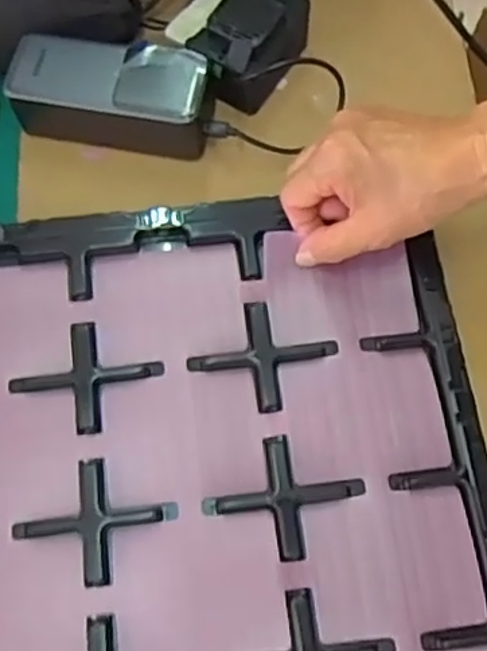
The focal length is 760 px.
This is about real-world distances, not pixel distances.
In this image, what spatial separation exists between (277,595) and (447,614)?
0.090 m

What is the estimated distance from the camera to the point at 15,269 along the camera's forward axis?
47.5cm

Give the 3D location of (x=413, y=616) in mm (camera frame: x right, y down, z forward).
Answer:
(90, 154, 414)

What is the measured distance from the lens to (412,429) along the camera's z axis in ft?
1.457

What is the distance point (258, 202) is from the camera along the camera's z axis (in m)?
0.486

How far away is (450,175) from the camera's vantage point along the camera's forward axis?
1.342ft

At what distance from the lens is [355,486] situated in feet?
1.426

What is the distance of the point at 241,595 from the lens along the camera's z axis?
0.413 meters

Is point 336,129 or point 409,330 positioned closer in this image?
point 336,129

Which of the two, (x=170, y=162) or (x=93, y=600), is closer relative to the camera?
(x=93, y=600)

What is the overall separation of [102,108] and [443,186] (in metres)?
0.220

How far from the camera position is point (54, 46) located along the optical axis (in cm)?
48.9

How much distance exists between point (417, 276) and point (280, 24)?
187mm

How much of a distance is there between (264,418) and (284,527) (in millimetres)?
61

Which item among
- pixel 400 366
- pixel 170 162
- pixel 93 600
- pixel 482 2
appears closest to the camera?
pixel 93 600

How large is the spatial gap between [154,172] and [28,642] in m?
0.297

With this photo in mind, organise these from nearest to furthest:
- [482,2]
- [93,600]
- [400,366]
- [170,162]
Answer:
[93,600]
[400,366]
[170,162]
[482,2]

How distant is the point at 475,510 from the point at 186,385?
17.6 cm

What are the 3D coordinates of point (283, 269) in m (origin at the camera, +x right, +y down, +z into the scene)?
(0.024, -0.035, 0.473)

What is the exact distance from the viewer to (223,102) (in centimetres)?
53.1

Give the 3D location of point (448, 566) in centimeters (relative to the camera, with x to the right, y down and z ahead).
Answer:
(11.0, 13.0, 42.2)

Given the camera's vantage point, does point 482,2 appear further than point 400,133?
Yes

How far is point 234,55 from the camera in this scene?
1.608 ft
